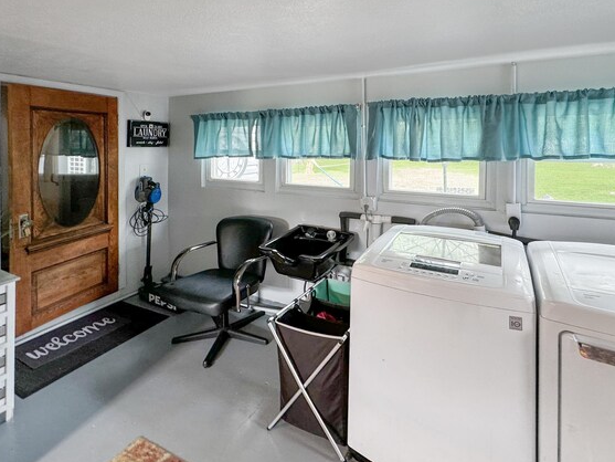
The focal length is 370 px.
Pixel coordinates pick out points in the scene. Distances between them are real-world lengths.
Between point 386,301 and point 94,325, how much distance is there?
2716 millimetres

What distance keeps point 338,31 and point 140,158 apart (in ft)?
8.73

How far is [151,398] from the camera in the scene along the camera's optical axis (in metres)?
2.26

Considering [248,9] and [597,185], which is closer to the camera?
[248,9]

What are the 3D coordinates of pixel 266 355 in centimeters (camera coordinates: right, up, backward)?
(-29, -91, -273)

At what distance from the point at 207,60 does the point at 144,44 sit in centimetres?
41

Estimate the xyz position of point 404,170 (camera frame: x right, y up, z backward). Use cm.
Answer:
(73, 45, -273)

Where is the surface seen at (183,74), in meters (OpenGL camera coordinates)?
(-0.88, 1.12, -2.72)

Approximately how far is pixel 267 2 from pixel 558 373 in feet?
5.45

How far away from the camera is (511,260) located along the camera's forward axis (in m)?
1.62

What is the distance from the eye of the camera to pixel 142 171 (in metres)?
3.72

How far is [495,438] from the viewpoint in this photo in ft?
4.47

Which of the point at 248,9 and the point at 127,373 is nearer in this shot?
the point at 248,9

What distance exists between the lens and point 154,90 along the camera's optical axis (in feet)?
11.3

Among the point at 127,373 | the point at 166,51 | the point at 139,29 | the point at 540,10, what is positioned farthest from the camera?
the point at 127,373

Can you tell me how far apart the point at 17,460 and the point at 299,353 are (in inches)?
55.4

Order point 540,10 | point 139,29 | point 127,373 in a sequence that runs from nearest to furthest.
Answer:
point 540,10 → point 139,29 → point 127,373

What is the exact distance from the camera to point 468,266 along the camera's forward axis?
1548 millimetres

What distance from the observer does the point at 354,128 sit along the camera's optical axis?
2735 mm

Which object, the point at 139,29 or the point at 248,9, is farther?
the point at 139,29

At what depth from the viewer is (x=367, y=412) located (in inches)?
65.7

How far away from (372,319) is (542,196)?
1.51 meters

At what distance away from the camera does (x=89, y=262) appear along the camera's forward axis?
339 centimetres
